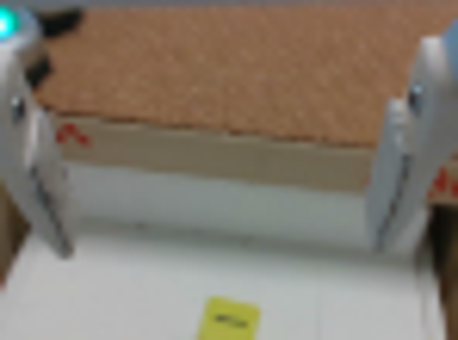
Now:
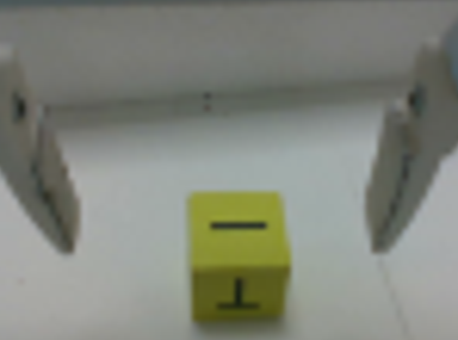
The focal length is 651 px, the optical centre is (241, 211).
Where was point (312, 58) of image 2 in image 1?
[314, 227]
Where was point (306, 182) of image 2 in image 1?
[289, 304]
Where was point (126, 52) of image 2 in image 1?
[200, 203]
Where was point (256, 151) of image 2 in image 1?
[265, 278]
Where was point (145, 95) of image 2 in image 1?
[207, 228]
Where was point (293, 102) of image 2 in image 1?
[299, 251]
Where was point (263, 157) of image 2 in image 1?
[267, 283]
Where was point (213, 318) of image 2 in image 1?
out of view
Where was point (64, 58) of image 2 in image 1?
[163, 200]
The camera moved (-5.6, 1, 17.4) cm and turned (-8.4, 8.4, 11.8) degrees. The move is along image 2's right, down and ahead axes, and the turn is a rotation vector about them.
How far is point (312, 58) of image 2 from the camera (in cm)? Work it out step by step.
In image 1: (314, 227)
Lens distortion: small
Without the rotation = (314, 227) rotated by (8.4, -8.4, -11.8) degrees = (211, 126)
Shift in x = 211 − 312 = -101 px
Pixels from centre = 211 − 241 = -30 px
Depth = (focal length × move right − pixels from centre × move ahead) / shift = (651 × (-5.6) − (-30) × 17.4) / (-101) = (-3645.6 − (-522)) / (-101) = -3123.6 / (-101) = 30.9 cm
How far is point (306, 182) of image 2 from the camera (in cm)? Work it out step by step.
In image 1: (289, 304)
Lens distortion: small
Without the rotation = (289, 304) rotated by (8.4, -8.4, -11.8) degrees = (202, 207)
Shift in x = 202 − 306 = -104 px
Pixels from centre = 202 − 241 = -39 px
Depth = (focal length × move right − pixels from centre × move ahead) / shift = (651 × (-5.6) − (-39) × 17.4) / (-104) = (-3645.6 − (-678.6)) / (-104) = -2967 / (-104) = 28.5 cm
